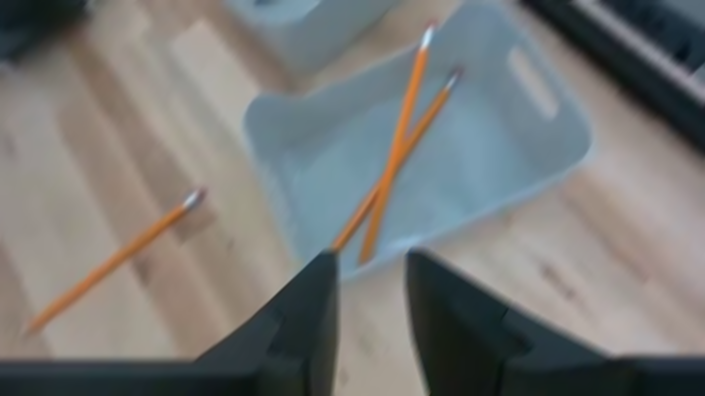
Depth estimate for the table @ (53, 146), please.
39.9 cm
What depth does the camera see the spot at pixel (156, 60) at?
41.5 cm
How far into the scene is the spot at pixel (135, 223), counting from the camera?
36.7 cm
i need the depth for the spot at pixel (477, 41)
33.2 cm
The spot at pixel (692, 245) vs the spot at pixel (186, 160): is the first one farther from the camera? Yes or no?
No
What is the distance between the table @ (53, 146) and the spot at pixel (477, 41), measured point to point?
38.4 cm
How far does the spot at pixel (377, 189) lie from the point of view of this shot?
34.8 cm
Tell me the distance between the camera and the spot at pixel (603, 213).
33.4 cm
